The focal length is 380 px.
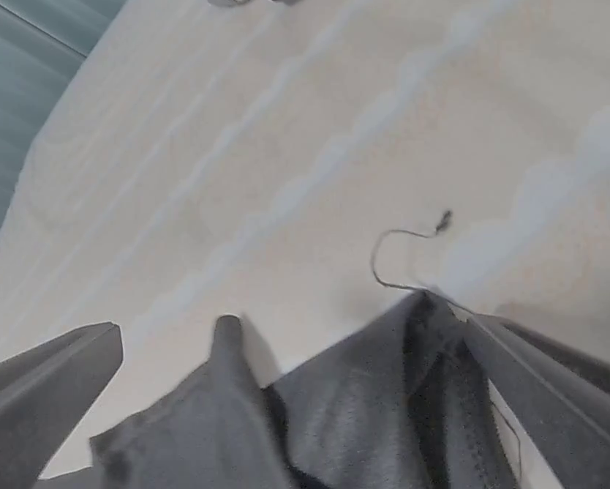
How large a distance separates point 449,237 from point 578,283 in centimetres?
4.4

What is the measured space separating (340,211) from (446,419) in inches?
3.49

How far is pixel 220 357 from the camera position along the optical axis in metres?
0.170

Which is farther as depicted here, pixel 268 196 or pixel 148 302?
pixel 148 302

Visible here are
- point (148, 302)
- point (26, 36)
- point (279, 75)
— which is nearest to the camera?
point (279, 75)

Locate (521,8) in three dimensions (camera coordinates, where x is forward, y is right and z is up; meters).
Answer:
(0.120, 0.089, 0.088)

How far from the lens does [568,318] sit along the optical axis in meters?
0.097

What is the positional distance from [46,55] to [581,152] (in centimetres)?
185.6

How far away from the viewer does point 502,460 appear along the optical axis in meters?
0.098

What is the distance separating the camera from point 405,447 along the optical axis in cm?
10.8

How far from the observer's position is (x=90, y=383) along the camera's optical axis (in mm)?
83

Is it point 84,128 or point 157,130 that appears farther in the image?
point 84,128

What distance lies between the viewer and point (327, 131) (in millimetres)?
178

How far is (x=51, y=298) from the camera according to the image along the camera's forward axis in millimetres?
395

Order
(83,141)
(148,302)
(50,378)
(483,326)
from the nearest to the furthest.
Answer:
(50,378) → (483,326) → (148,302) → (83,141)

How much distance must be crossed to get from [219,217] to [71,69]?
1683mm

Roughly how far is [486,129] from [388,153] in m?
0.041

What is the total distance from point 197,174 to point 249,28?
0.129 m

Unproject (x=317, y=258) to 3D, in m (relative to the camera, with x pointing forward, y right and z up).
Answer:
(0.163, 0.005, -0.006)

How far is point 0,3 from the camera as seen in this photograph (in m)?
1.038

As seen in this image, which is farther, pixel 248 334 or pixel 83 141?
pixel 83 141

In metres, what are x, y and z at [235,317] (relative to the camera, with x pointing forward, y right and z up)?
(0.185, -0.033, -0.036)

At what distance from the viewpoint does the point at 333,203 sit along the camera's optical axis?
0.164m
